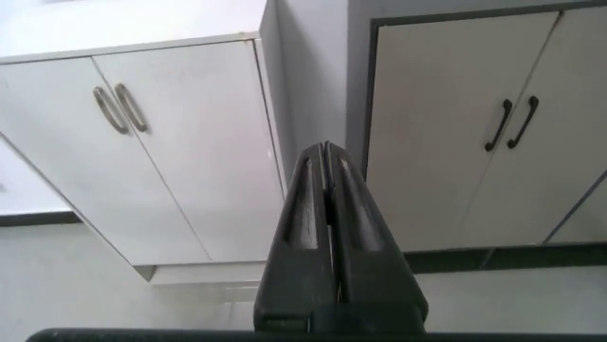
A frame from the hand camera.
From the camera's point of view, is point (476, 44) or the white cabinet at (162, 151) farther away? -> white cabinet at (162, 151)
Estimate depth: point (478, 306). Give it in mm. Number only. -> 996
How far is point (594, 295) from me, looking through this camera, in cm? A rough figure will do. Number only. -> 100
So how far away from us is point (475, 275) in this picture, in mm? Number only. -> 1055
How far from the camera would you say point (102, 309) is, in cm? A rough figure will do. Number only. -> 103
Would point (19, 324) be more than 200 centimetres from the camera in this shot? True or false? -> False
